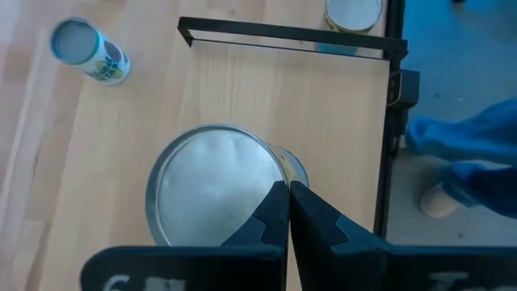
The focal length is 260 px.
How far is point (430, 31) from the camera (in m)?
1.234
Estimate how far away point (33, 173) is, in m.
0.415
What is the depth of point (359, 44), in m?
0.222
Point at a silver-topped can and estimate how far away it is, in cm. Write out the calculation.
Pixel: (81, 48)
Opposite edges: (77, 68), (103, 36)
Span in pixels = √((103 - 77)² + (68 - 36)²) = 41 px
Physical span ≈ 5.7 cm
Distance = focal length · physical span / span in pixels = 260 · 5.7 / 41 = 36.1 cm
